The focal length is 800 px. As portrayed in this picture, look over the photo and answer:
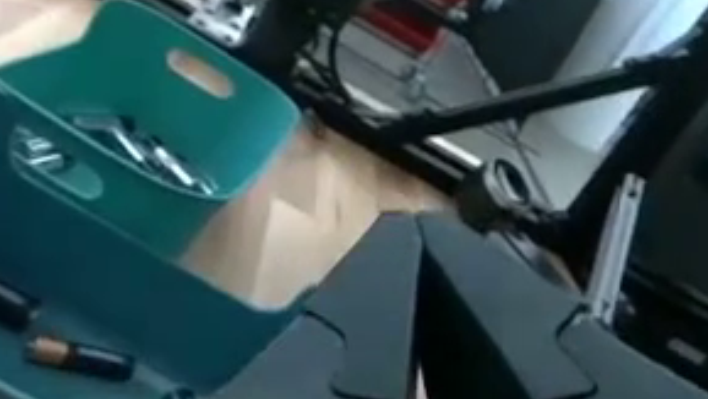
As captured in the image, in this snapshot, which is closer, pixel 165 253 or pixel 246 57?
pixel 165 253

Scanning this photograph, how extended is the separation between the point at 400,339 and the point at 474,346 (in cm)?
1.1

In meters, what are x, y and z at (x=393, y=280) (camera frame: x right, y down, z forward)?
(0.004, 0.008, 0.083)

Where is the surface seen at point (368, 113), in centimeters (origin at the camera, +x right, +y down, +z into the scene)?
(1.5, -8.8, 80.4)

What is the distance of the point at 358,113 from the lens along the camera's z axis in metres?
0.79

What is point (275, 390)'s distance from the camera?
0.06 metres

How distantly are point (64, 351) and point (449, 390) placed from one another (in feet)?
0.94

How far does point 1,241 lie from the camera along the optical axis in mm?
342

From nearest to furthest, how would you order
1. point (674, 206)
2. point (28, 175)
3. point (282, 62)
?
point (28, 175) → point (282, 62) → point (674, 206)

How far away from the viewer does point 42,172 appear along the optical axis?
366 millimetres

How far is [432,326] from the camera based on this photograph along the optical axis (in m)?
0.09

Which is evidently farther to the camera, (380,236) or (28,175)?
(28,175)

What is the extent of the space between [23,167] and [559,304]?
1.005 feet

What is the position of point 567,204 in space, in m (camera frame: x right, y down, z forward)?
(0.242, 0.004, 0.907)

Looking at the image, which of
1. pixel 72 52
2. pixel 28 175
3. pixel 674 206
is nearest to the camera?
pixel 28 175

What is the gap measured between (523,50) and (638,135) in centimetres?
418.9

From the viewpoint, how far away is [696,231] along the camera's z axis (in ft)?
2.98

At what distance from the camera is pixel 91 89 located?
0.52 m

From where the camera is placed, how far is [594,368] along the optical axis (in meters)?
0.07

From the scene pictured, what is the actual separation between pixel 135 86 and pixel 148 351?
0.23 meters

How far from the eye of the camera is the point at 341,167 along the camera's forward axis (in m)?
0.71

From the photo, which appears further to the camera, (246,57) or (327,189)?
(246,57)

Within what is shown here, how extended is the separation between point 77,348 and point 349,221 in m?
0.31
